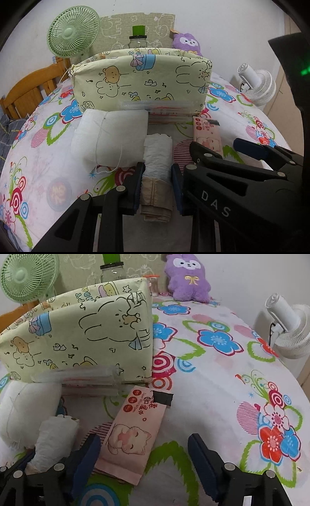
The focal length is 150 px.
checking depth order, the pink wet-wipe pack @ (x=135, y=433) or the purple plush @ (x=187, y=277) nearer the camera? Format: JSON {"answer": "pink wet-wipe pack"}
Distance of the spot at (x=100, y=387) from the lens (centimeters)? Format: JSON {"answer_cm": 15.6}
Can you tell me which is farther away, the spot at (x=265, y=351) or the spot at (x=81, y=410)? Format: JSON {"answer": "spot at (x=265, y=351)"}
The purple plush @ (x=187, y=277) to the pink wet-wipe pack @ (x=135, y=433), how far (centimeters)? Format: JSON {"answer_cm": 46.2}
Give the depth of the spot at (x=49, y=360) relative to the camera. Report lengths in centimeters. Format: JSON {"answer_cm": 13.1}
Find which of the spot at (x=218, y=363) and the spot at (x=105, y=469) lies farther from the camera. Format: JSON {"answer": "spot at (x=218, y=363)"}
What distance is the spot at (x=31, y=297) from the camera at (centimeters)? Format: JSON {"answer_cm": 29.8}
